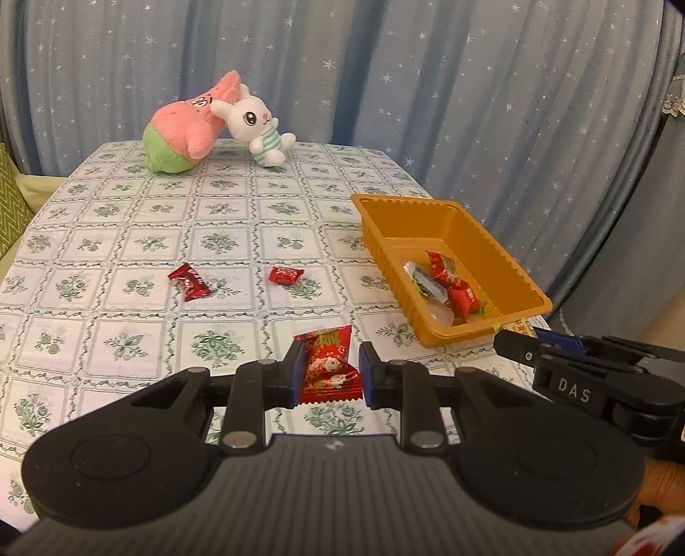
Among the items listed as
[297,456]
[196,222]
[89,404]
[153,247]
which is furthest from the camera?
[196,222]

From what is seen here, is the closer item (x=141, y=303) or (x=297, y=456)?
(x=297, y=456)

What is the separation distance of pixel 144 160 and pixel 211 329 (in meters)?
0.497

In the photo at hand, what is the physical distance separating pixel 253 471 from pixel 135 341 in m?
0.300

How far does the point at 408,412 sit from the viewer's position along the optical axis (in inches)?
2.81

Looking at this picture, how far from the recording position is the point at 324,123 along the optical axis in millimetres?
797

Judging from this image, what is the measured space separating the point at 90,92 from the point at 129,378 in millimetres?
1040

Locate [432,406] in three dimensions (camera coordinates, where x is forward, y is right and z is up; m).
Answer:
(0.074, 0.025, -0.035)

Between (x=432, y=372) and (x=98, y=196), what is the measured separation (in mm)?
596

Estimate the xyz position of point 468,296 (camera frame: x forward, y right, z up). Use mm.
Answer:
(375, 168, -32)

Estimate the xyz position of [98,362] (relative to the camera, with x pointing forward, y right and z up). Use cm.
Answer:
(24.7, -23.5, -9.2)

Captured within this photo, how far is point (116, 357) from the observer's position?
0.259 meters

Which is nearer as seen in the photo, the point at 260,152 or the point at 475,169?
the point at 260,152

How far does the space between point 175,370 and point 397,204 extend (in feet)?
1.292

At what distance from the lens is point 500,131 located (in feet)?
2.718

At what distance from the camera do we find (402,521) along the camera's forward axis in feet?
0.128

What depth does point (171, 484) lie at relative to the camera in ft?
0.141

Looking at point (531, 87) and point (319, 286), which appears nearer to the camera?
point (319, 286)

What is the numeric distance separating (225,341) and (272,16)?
84.0 cm

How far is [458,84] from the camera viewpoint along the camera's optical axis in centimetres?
78.3

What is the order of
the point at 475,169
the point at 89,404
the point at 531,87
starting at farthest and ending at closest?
the point at 475,169 > the point at 531,87 > the point at 89,404

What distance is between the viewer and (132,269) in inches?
13.86

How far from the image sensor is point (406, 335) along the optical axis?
365mm
